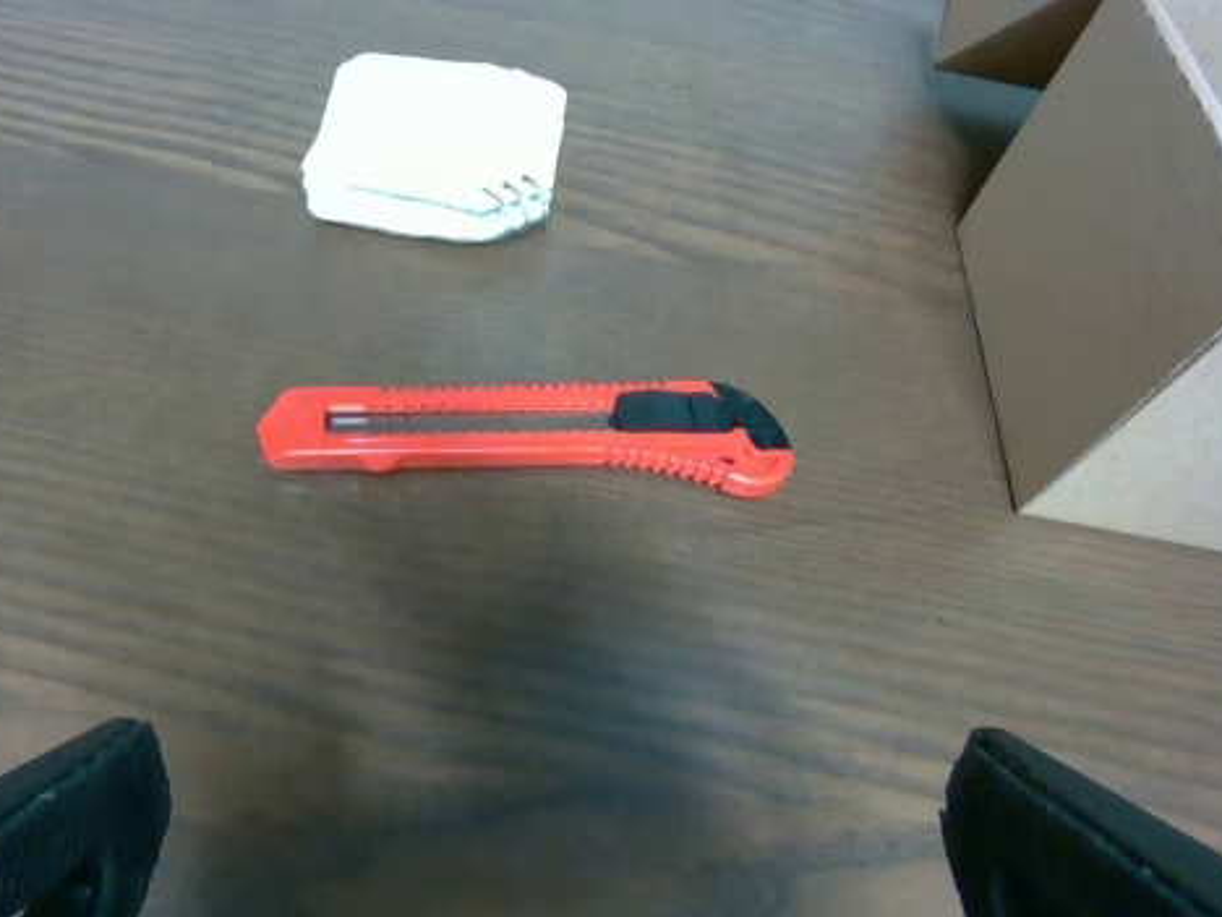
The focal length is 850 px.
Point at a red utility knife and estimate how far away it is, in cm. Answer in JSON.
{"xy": [688, 429], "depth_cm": 24.0}
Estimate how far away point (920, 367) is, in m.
0.284
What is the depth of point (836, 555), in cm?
23.7
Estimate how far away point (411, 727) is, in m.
0.194
